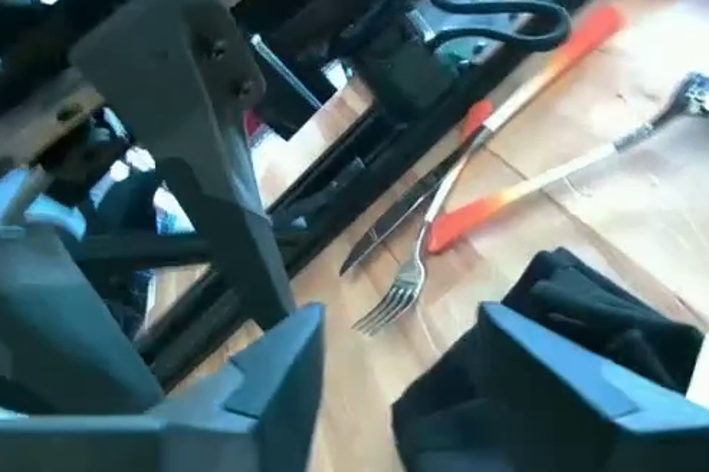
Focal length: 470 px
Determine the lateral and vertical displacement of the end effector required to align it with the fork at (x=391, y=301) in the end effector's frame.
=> right 0.7 centimetres / down 7.3 centimetres
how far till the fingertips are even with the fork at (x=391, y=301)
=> 15.1 centimetres
